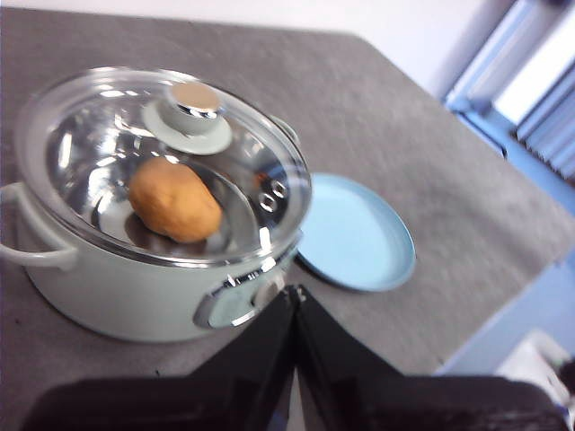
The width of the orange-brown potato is 0.064 m.
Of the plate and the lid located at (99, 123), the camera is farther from the plate.
